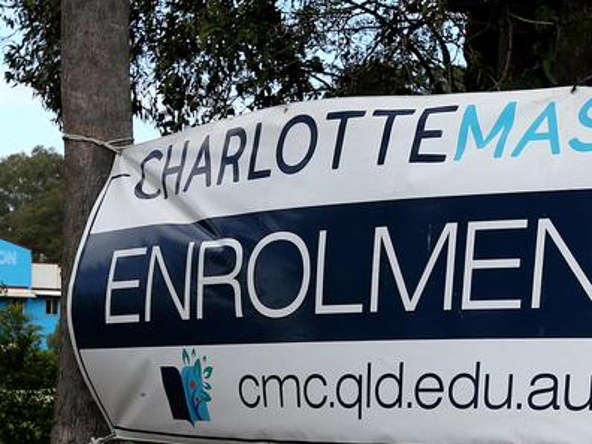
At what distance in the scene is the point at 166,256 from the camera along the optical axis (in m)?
6.18

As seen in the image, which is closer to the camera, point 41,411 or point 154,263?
point 154,263

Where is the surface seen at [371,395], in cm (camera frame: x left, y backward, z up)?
(-26, -532, -60)

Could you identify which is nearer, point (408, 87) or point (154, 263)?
point (154, 263)

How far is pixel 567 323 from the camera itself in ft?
16.1

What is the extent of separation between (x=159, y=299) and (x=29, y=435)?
7.49 metres

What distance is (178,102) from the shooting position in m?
13.8

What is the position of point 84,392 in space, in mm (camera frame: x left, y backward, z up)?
(879, -6565, -716)

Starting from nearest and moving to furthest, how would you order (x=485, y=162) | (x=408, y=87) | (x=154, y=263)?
(x=485, y=162) < (x=154, y=263) < (x=408, y=87)

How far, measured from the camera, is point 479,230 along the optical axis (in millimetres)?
5121

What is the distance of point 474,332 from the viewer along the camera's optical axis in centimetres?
507

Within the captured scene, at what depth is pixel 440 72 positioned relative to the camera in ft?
40.6

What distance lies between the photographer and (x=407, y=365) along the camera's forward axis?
5225 millimetres

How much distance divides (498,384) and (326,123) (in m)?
1.26

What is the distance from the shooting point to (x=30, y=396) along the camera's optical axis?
13413 millimetres

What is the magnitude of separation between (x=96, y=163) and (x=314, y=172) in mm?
1352

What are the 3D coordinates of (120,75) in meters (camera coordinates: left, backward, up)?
(0.75, -6.82, 0.63)

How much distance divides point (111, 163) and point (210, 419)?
4.29ft

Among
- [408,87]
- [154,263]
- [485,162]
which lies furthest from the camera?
[408,87]

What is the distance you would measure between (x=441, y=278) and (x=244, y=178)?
1.09m

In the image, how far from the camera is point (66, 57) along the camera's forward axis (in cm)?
677

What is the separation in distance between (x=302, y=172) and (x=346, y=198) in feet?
0.88
